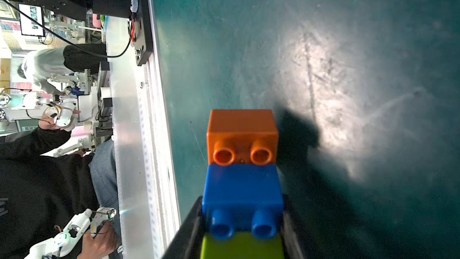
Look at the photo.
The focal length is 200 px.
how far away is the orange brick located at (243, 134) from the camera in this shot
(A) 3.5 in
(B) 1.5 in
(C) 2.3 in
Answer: A
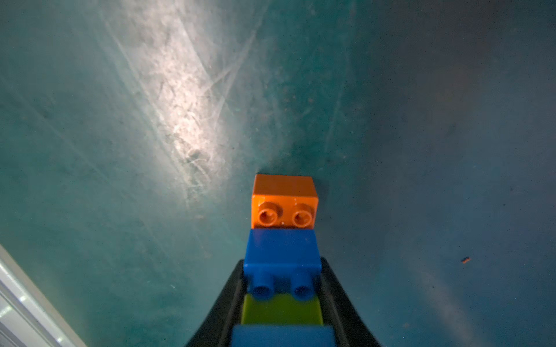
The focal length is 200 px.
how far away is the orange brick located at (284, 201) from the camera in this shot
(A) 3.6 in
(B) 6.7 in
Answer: A
